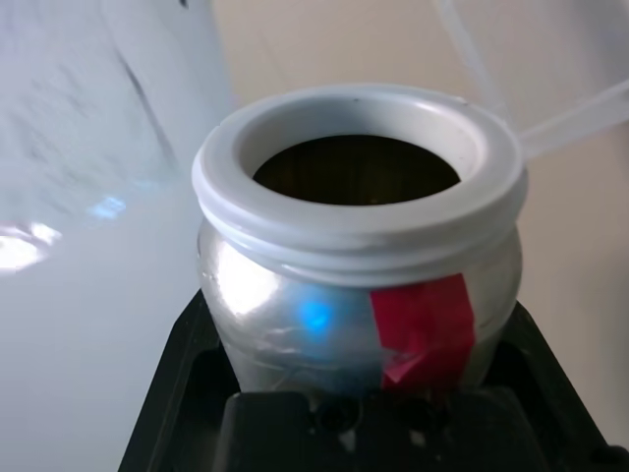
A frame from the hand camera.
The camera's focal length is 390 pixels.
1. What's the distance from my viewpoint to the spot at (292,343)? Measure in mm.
65 mm.
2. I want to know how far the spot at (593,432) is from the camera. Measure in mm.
66 mm.
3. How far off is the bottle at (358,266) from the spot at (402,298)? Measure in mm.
10 mm.
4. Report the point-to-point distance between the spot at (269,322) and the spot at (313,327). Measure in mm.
8 mm.
